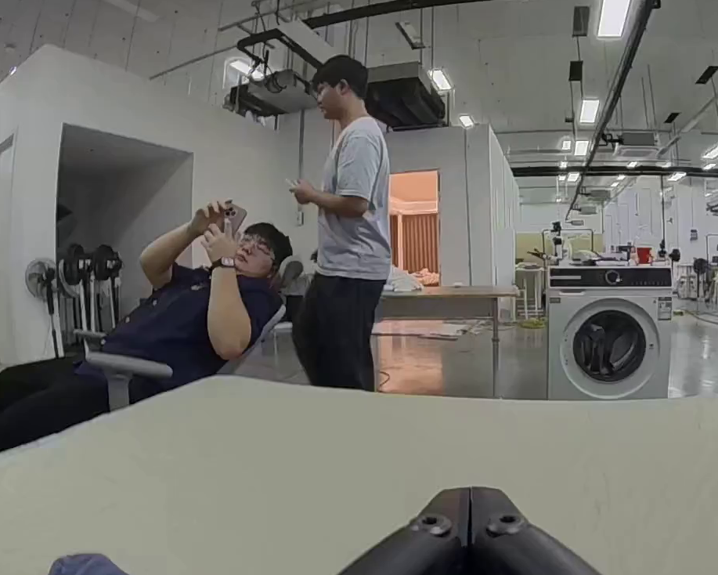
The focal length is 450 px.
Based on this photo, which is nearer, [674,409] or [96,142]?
[674,409]

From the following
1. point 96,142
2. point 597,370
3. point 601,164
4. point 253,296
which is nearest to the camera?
point 253,296

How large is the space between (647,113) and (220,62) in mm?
8382

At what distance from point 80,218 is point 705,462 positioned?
7.977 metres

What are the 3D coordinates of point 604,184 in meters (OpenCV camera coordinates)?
(4.416, -1.956, 7.109)

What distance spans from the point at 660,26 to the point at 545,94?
9.241ft

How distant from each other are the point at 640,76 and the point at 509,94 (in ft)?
9.176

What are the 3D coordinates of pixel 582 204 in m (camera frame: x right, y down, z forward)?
(4.033, -1.583, 7.328)

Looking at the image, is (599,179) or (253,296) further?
(599,179)

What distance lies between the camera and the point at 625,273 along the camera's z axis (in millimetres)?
1710

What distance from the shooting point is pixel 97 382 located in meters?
1.115

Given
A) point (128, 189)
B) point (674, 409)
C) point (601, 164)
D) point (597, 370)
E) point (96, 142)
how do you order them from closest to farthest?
point (674, 409)
point (597, 370)
point (96, 142)
point (128, 189)
point (601, 164)

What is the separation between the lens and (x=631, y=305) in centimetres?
170.0

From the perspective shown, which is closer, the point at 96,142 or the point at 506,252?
the point at 96,142

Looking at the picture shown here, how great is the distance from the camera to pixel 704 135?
6432mm

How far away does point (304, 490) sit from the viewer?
0.538 meters

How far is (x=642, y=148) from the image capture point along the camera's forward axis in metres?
6.704

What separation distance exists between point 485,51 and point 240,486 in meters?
9.165

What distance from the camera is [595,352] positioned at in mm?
1912

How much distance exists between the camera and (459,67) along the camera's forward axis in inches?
329.62

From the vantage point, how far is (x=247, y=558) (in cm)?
39.4

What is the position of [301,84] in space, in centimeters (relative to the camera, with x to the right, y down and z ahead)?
(-94.2, -292.8, 609.9)

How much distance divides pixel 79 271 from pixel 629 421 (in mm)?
4001
